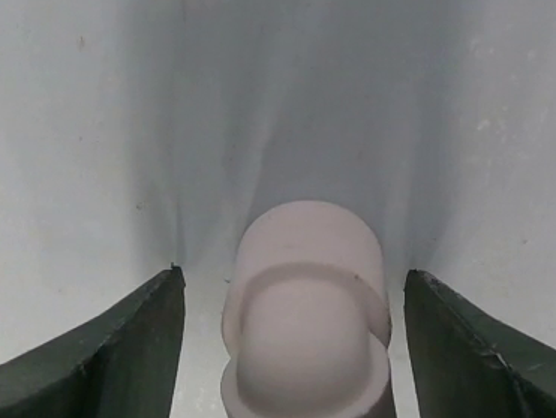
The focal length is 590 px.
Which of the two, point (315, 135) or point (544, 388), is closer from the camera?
point (544, 388)

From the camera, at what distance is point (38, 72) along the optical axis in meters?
0.138

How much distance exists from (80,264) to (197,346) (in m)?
0.040

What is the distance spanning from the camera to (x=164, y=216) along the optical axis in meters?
0.152

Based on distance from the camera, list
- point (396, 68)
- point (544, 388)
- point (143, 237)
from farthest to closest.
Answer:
point (143, 237)
point (396, 68)
point (544, 388)

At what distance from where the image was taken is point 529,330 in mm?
157

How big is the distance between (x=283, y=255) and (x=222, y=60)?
46 millimetres

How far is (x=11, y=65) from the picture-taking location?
0.454 ft

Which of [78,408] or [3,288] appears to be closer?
[78,408]

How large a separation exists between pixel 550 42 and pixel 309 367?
0.285ft

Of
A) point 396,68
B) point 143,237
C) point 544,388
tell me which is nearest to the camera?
point 544,388

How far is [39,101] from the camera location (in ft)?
0.464

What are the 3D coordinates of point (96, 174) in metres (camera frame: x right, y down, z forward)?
(-0.045, -0.009, 0.148)

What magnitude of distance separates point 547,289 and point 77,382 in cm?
12.1

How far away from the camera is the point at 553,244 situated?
0.146 m

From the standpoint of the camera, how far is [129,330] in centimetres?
10.7

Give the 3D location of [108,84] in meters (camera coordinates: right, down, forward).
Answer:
(-0.039, -0.029, 0.138)

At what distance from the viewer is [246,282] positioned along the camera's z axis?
0.416 feet

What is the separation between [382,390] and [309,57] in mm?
73

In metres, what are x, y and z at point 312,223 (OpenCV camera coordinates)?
(0.008, 0.003, 0.135)

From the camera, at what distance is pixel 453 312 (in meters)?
0.112

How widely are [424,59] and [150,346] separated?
86mm

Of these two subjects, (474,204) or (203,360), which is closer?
(474,204)
